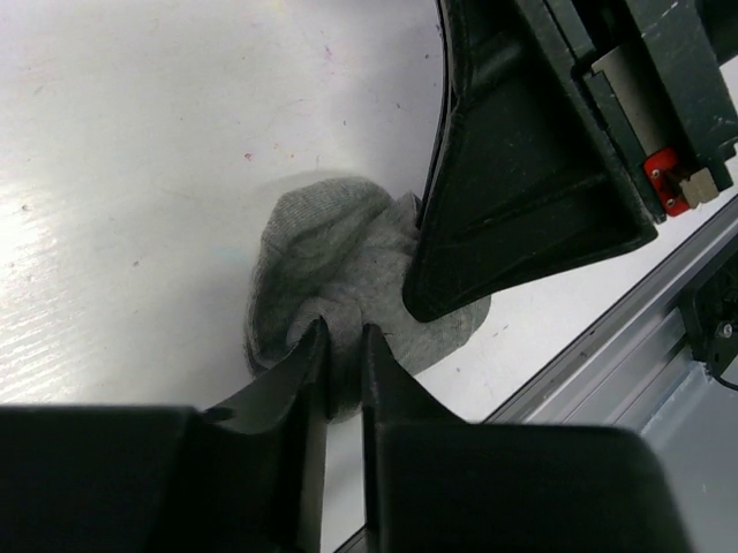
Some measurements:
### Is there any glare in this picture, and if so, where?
Yes, on the white surface at the left

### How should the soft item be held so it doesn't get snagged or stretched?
Pinch it gently, without pulling hard

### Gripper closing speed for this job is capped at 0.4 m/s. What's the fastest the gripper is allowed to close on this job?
The gripper may close at no more than 0.4 m/s.

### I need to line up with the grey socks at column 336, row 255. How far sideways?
0.6 centimetres to the left

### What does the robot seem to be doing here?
Gripping a bundled grey fabric item

